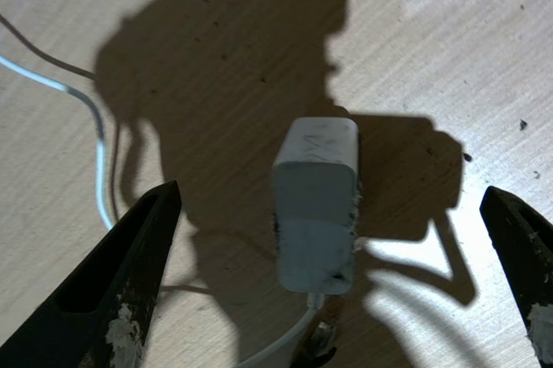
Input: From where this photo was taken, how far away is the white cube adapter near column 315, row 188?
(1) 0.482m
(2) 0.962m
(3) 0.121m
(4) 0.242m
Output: 3
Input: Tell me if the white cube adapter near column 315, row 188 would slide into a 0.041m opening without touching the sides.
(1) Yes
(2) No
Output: 1
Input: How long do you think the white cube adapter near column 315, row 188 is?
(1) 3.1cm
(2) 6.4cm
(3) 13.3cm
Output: 2
